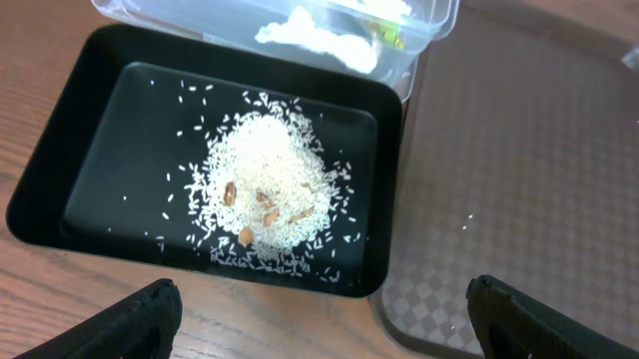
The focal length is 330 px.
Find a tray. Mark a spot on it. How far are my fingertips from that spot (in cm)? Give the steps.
Where the fingertips would meet: at (318, 295), depth ≈ 9.5 cm
Tray: at (100, 159), depth ≈ 27.6 cm
Ahead = object depth - fingertip depth = 27.6 - 9.5 = 18.1 cm
Right of the fingertips ≈ -18.9 cm
Down from the fingertips ≈ -5.2 cm
Distance = √(ahead² + right² + down²) = √(18.1² + (-18.9)² + (-5.2)²) = 26.7 cm
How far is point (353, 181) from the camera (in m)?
0.304
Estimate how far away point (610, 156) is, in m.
0.357
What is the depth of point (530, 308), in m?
0.069
